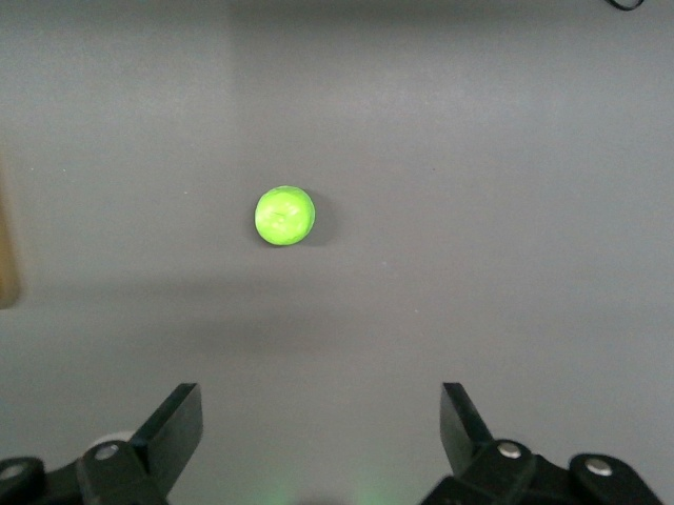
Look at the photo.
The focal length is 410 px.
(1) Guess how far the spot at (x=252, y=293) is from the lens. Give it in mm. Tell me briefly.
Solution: Around 591 millimetres.
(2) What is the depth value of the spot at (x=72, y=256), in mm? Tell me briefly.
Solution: Around 574 millimetres.
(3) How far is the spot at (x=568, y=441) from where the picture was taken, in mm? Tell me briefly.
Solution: 658 millimetres or so.
